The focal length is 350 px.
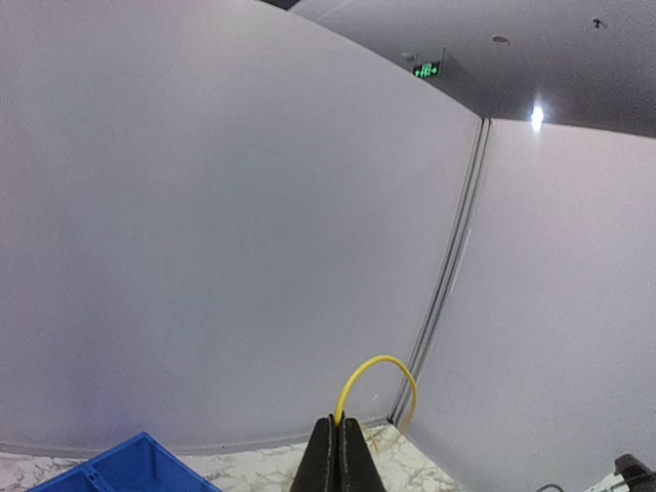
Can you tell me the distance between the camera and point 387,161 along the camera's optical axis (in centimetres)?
73.7

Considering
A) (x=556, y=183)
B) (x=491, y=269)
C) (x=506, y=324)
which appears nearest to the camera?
(x=556, y=183)

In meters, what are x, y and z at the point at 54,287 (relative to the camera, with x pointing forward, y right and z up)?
(0.455, -0.476, -0.059)

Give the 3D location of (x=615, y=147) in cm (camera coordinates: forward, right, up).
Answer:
(56.7, 62.3, 23.4)

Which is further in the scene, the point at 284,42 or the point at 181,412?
the point at 181,412

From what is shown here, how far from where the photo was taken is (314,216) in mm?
683

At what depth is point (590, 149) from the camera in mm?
619

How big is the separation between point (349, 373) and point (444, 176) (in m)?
0.562

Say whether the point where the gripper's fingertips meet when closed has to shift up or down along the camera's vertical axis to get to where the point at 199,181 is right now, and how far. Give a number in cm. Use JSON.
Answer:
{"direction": "up", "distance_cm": 17.3}

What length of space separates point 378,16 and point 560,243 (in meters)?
2.213

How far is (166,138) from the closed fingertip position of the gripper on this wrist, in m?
0.545

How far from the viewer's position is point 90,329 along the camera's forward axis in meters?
0.504

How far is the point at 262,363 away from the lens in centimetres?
71.4

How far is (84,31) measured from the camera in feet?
1.203

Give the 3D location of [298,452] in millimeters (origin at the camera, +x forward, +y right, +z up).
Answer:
(760, -88, -495)

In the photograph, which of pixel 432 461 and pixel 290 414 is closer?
pixel 290 414

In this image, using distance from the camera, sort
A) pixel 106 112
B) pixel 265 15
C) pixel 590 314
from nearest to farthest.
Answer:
pixel 106 112
pixel 265 15
pixel 590 314

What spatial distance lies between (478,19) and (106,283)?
2.278 meters

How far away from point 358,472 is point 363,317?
772mm

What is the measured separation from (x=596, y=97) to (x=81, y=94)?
8.602 ft

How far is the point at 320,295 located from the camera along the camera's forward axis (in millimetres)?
743

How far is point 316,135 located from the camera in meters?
0.635

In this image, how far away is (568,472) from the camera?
0.552 meters

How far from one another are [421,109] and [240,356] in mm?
684

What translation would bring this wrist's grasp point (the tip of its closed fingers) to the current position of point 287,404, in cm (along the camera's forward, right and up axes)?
(68.7, -11.5, -31.4)

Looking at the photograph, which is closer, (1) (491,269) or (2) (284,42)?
(2) (284,42)

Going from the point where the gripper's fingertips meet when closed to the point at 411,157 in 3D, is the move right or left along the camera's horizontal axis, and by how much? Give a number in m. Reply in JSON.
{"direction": "right", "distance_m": 0.178}
